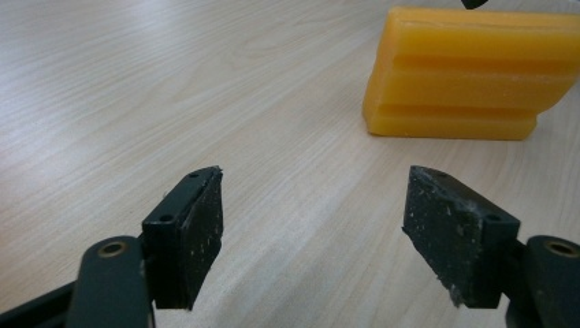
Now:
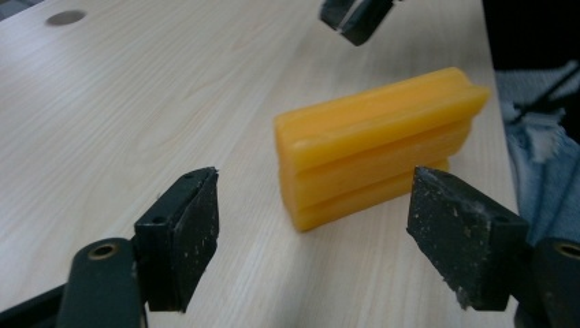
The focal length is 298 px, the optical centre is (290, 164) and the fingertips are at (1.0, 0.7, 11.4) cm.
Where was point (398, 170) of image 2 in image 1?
[486, 100]
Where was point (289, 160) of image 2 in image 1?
[392, 41]
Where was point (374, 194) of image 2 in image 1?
[451, 123]
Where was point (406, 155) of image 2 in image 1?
[501, 84]
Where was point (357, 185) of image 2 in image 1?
[441, 101]
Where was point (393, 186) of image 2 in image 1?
[470, 122]
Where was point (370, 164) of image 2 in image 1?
[462, 78]
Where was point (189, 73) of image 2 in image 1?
[301, 10]
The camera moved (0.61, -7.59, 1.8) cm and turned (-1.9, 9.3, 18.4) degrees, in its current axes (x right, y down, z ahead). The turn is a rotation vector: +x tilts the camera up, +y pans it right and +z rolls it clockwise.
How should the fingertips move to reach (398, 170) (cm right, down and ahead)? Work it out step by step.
Same point in image 1: (486, 100)
Lens distortion: small
Corrected for the turn = (486, 100) rotated by (1.9, -9.3, -18.4) degrees = (397, 48)
Parallax in y = 48 − 170 = -122 px
Pixels from centre = 48 − 164 = -116 px
Depth = (focal length × move down − pixels from centre × move ahead) / parallax = (298 × (-7.59) − (-116) × 1.8) / (-122) = (-2261.82 − (-208.8)) / (-122) = -2053.02 / (-122) = 16.8 cm
Right of the camera = (x − centre x) × depth / focal length = (398 − 290) × 16.8 / 298 = 6.1 cm
Down from the camera = (y − centre y) × depth / focal length = (170 − 164) × 16.8 / 298 = 0.3 cm
From the fingertips = (right, down, depth) − fingertips = (6.1, 0.3, 16.8) − (1.0, 0.7, 11.4) = (5.1, -0.4, 5.4) cm
If I closed now, would that point be between the fingertips? no
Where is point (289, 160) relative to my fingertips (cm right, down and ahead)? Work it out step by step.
Same point in image 1: (392, 41)
Lens distortion: small
Corrected for the turn = (392, 41) rotated by (1.9, -9.3, -18.4) degrees = (298, 15)
Parallax in y = 15 − 160 = -145 px
Pixels from centre = 15 − 164 = -149 px
Depth = (focal length × move down − pixels from centre × move ahead) / parallax = (298 × (-7.59) − (-149) × 1.8) / (-145) = (-2261.82 − (-268.2)) / (-145) = -1993.62 / (-145) = 13.7 cm
Right of the camera = (x − centre x) × depth / focal length = (289 − 290) × 13.7 / 298 = 0.0 cm
Down from the camera = (y − centre y) × depth / focal length = (160 − 164) × 13.7 / 298 = -0.2 cm
From the fingertips = (right, down, depth) − fingertips = (0.0, -0.2, 13.7) − (1.0, 0.7, 11.4) = (-1.0, -0.9, 2.3) cm
If I closed now, would that point be between the fingertips? no
